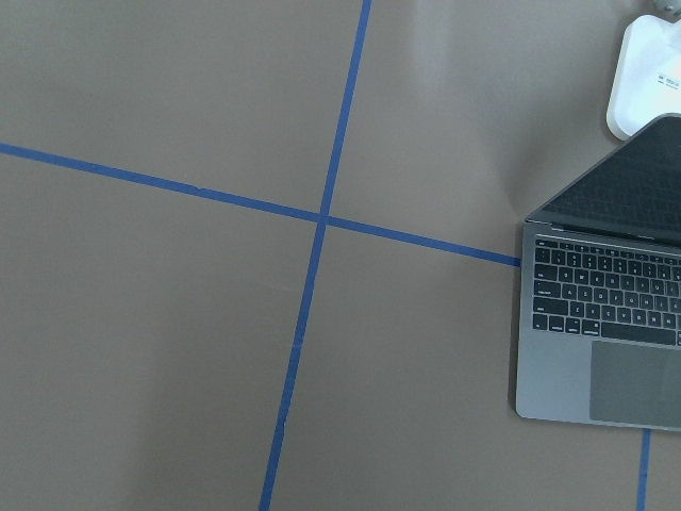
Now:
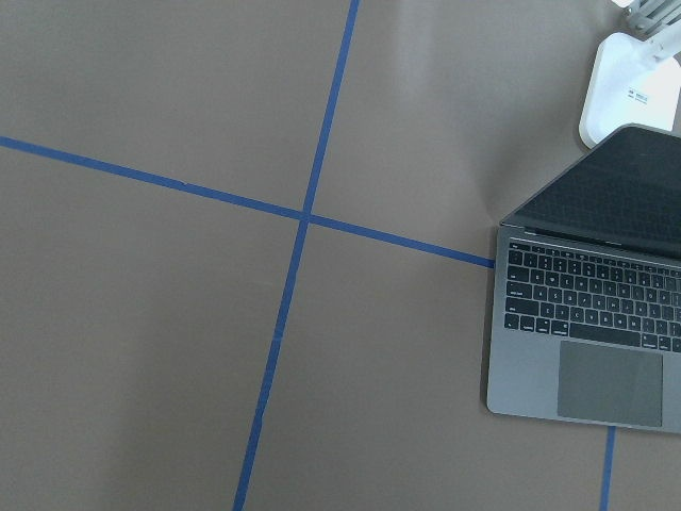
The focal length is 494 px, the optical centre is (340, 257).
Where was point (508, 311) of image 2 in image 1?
[535, 311]
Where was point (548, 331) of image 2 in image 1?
[578, 331]
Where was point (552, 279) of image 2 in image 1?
[582, 277]
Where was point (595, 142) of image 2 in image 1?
[626, 133]
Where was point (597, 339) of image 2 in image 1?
[630, 338]
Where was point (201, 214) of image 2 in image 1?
[216, 219]
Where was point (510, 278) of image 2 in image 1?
[537, 277]
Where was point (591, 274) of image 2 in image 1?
[622, 270]
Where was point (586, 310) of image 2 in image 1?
[618, 308]
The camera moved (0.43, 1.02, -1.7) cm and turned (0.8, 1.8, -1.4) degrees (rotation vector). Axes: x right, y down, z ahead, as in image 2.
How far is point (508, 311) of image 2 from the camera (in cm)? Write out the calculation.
In image 1: (535, 311)
Lens distortion: small
Corrected for the turn = (535, 311) rotated by (-0.8, -1.8, 1.4) degrees = (516, 322)
Parallax in y = 322 - 311 = 11 px
Pixels from centre = 322 - 257 = 65 px
Depth = (focal length * move down - pixels from centre * move ahead) / parallax = (494 * 1.02 - 65 * (-1.7)) / 11 = (503.88 - (-110.5)) / 11 = 614.38 / 11 = 55.9 cm
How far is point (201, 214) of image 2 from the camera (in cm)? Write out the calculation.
In image 1: (216, 219)
Lens distortion: small
Corrected for the turn = (216, 219) rotated by (-0.8, -1.8, 1.4) degrees = (200, 222)
Parallax in y = 222 - 214 = 8 px, too small to triangulate
Depth by eye ~ 52.7 cm
